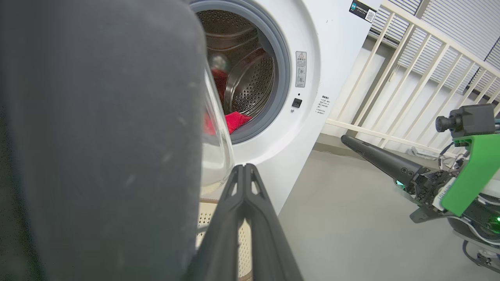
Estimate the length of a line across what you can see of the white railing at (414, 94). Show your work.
Physical span ≈ 70.9 cm
Endpoints: (393, 141), (444, 33)
Apparent span = √((444 - 393)² + (141 - 33)²) = 119 px
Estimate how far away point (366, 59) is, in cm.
111.9
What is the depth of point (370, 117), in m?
1.323
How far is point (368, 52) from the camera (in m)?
1.097
